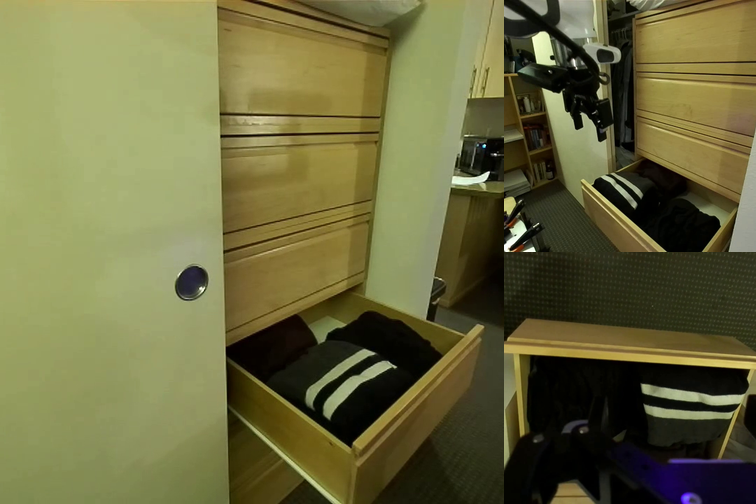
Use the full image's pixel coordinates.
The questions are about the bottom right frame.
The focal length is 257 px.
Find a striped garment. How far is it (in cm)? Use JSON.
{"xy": [691, 405], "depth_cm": 63.9}
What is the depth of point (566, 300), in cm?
121.3
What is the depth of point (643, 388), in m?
0.634
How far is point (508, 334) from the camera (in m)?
1.251
